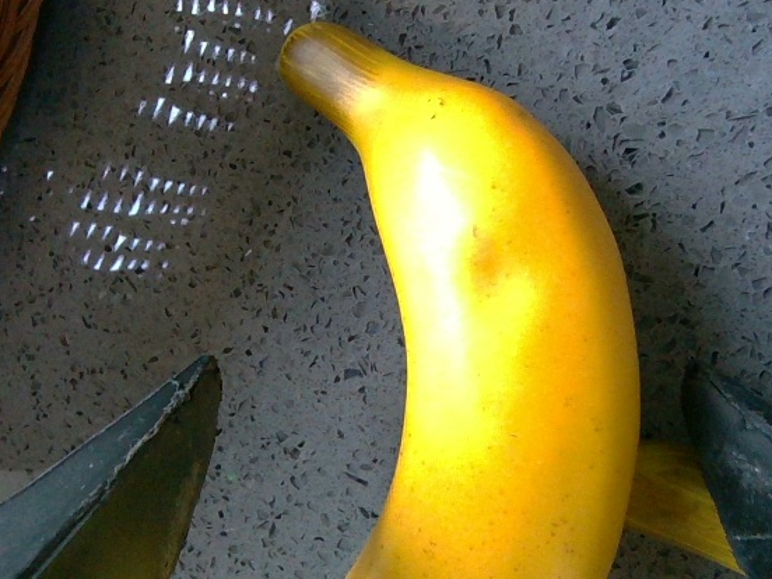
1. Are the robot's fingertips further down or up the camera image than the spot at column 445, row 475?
up
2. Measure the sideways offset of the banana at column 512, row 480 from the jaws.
right by 0.7 cm
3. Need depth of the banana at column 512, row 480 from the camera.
roughly 7.7 cm
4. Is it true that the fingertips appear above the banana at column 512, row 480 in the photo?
yes
